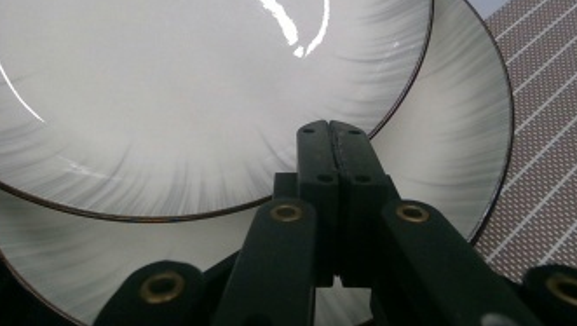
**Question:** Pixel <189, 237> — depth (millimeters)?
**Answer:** approximately 122 millimeters

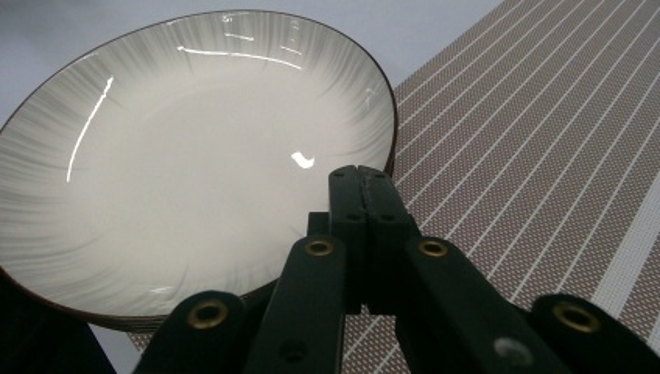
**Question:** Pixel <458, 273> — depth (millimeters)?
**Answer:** approximately 63 millimeters

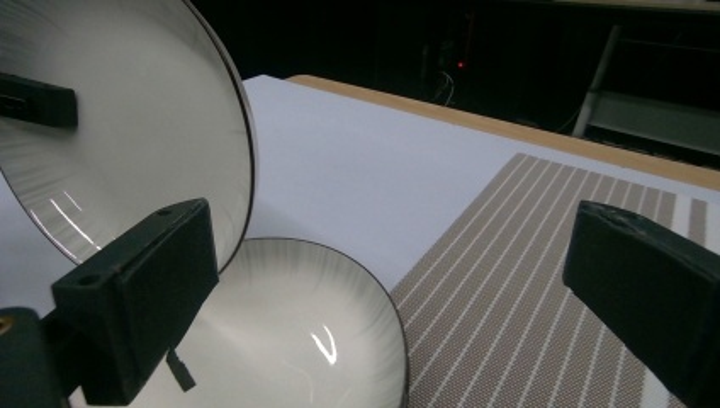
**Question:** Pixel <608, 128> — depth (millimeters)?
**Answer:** approximately 1486 millimeters

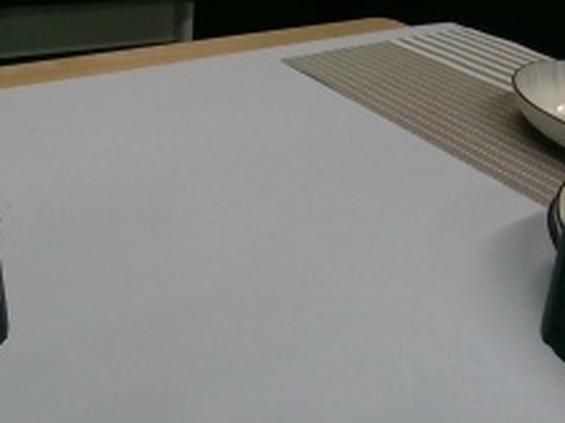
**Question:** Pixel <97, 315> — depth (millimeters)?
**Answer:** approximately 230 millimeters

